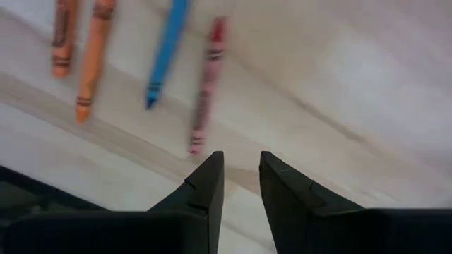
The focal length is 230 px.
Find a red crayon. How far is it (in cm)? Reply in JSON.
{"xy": [214, 56], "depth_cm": 13.2}
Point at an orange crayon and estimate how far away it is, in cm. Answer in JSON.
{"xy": [99, 41], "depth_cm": 13.5}
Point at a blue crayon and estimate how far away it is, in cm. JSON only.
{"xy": [179, 10], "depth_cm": 12.2}
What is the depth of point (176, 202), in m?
0.061
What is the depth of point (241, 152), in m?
0.170
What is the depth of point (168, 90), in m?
0.151
